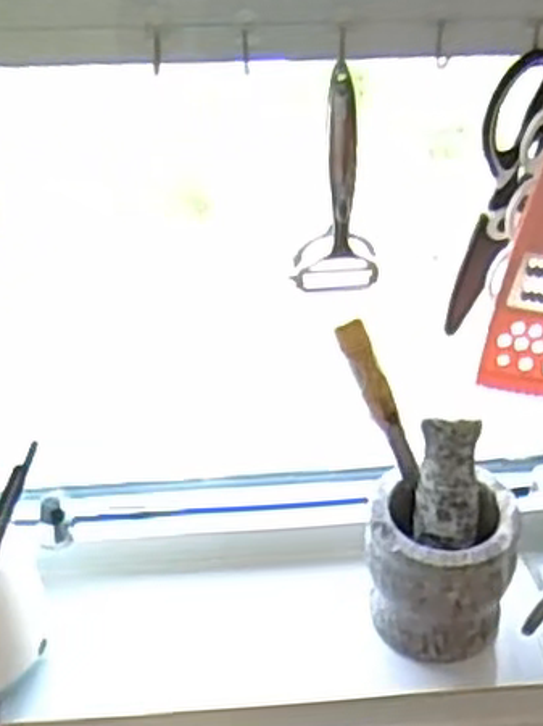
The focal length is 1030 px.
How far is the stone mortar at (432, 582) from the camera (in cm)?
71.5
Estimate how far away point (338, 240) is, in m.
0.621
